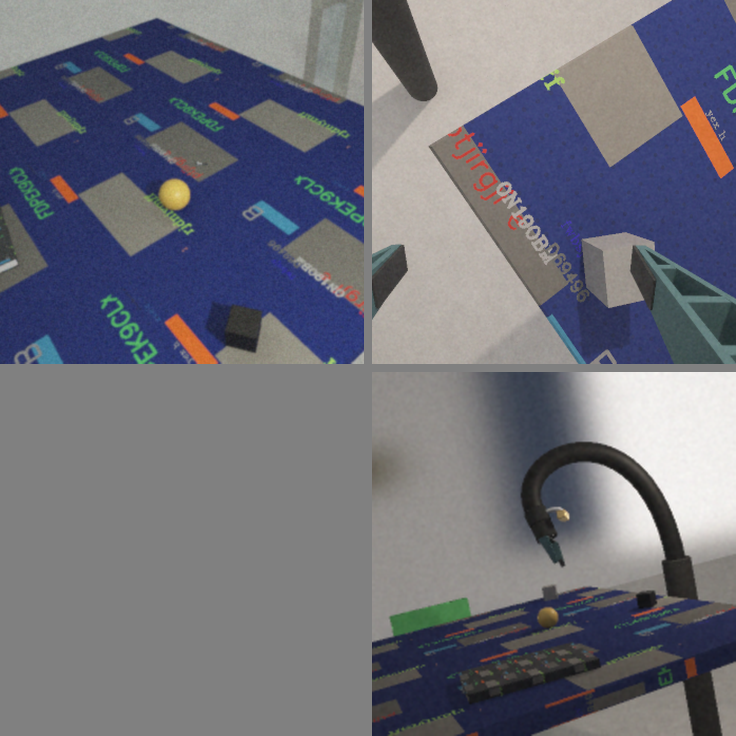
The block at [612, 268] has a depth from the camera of 184 millimetres.
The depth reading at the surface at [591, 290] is 207 millimetres.
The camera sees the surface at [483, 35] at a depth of 928 millimetres.
